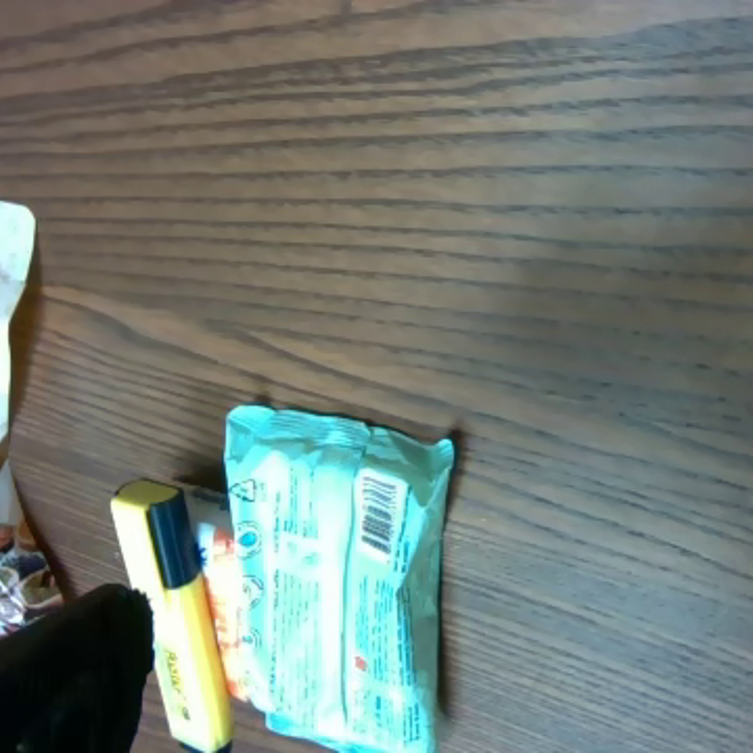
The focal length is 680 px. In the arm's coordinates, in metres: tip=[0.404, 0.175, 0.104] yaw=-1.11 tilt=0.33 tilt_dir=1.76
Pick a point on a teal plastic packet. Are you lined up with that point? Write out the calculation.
Teal plastic packet: pixel (339, 484)
Spot straight below the gripper: (603, 374)
Offset right in the picture ~ -0.077 m
Offset up in the picture ~ -0.041 m
Picture right, in the arm's axes = (cos(yaw), sin(yaw)) = (cos(-1.11), sin(-1.11)) = (0.445, -0.896)
Picture up, in the arm's axes = (-sin(yaw), cos(yaw)) = (0.896, 0.445)
Move = offset right * picture right + offset up * picture up = -0.077 * (0.445, -0.896) + (-0.041) * (0.896, 0.445) = (-0.071, 0.051) m
New position = tip + move = (0.404, 0.175) + (-0.071, 0.051) = (0.333, 0.226) m
Length of the move = sqrt((-0.071)**2 + 0.051**2) = 0.087 m
Lined up (within 0.02 m)? 0.087 >= 0.02, so no
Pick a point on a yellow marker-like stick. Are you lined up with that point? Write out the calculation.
Yellow marker-like stick: pixel (147, 505)
Spot straight below the gripper: (603, 374)
Offset right in the picture ~ -0.139 m
Offset up in the picture ~ -0.050 m
Picture right, in the arm's axes = (cos(yaw), sin(yaw)) = (cos(-1.11), sin(-1.11)) = (0.445, -0.896)
Picture up, in the arm's axes = (-sin(yaw), cos(yaw)) = (0.896, 0.445)
Move = offset right * picture right + offset up * picture up = -0.139 * (0.445, -0.896) + (-0.050) * (0.896, 0.445) = (-0.107, 0.102) m
New position = tip + move = (0.404, 0.175) + (-0.107, 0.102) = (0.297, 0.277) m
Length of the move = sqrt((-0.107)**2 + 0.102**2) = 0.148 m
Lined up (within 0.02 m)? 0.148 >= 0.02, so no
